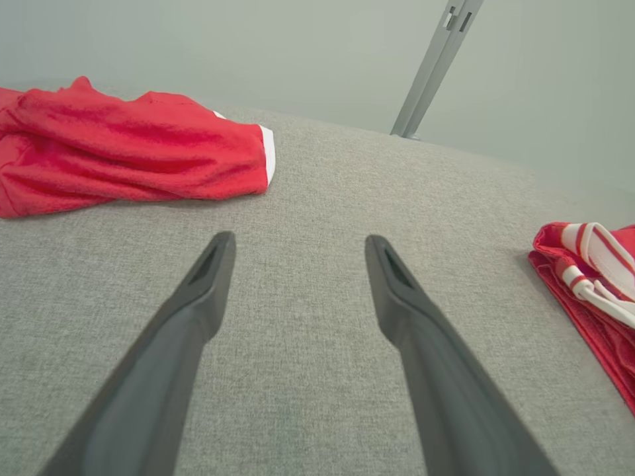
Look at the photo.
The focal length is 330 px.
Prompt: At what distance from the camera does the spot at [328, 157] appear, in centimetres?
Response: Roughly 31.7 cm.

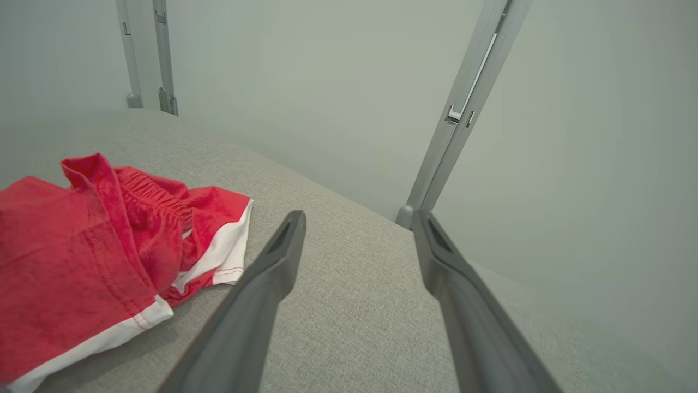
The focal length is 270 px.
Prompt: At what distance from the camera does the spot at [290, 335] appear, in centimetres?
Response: Roughly 21.4 cm.

